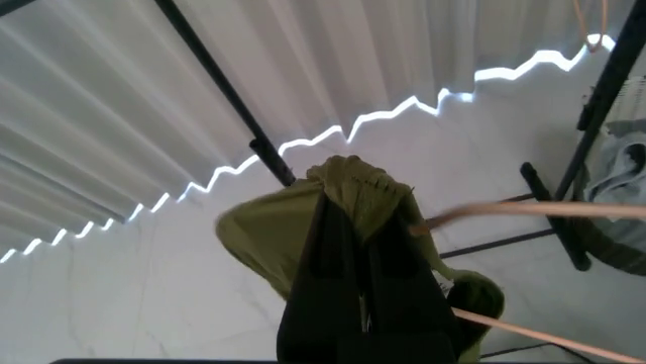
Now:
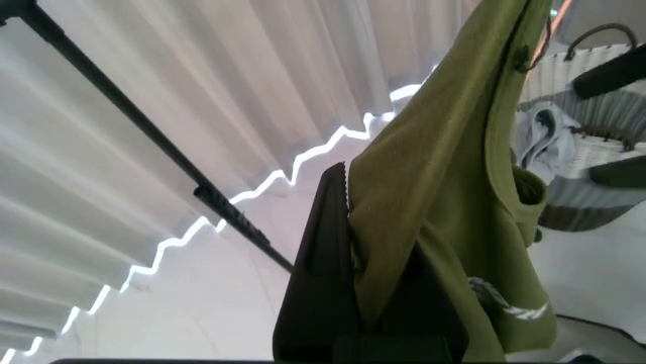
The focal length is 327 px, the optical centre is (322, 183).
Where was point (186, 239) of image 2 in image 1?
[240, 169]
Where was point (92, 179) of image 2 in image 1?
[170, 98]
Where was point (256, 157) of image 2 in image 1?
[320, 108]
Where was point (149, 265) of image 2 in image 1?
[205, 184]
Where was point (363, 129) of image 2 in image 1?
[435, 105]
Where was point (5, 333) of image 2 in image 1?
[86, 208]
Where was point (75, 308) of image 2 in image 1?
[140, 205]
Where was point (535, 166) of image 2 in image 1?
[605, 198]
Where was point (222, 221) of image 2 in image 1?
hidden
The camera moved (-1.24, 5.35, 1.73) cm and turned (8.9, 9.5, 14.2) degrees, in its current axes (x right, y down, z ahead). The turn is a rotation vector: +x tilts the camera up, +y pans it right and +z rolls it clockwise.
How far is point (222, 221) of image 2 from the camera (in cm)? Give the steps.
Same point in image 1: hidden, so can't triangulate
Estimated depth ≈ 153.6 cm
